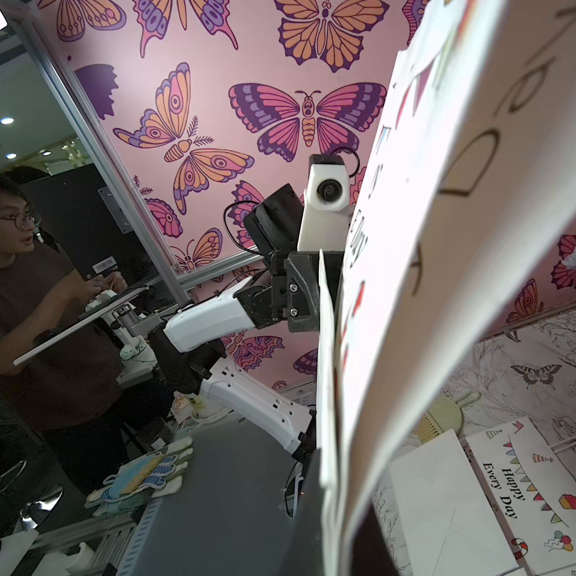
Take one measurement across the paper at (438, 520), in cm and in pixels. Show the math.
Actual span ≈ 13.8 cm
Opposite edges: (405, 536), (485, 498)
Span in the image = sqrt((485 - 405)^2 + (536 - 498)^2) = 89 px
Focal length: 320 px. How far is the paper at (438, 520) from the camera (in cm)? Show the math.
Depth = focal length * actual span / span in the image = 320 * 13.8 / 89 = 49.6 cm
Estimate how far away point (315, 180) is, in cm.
27.6
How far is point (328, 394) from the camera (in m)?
0.110
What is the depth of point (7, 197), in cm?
96.4
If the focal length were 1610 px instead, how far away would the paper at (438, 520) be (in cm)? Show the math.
Depth = focal length * actual span / span in the image = 1610 * 13.8 / 89 = 249.6 cm
